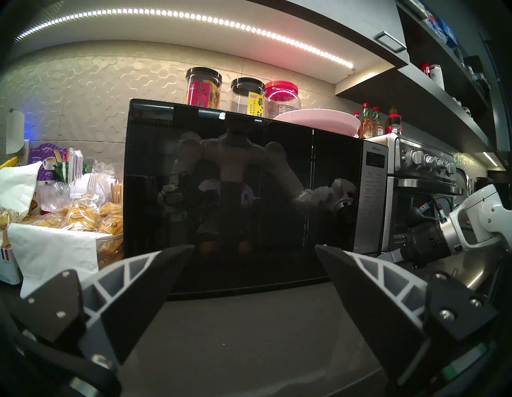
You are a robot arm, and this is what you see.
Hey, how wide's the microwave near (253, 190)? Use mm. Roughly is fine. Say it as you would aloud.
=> two hundred ninety-one millimetres
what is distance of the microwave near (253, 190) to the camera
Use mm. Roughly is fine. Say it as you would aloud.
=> three hundred sixteen millimetres
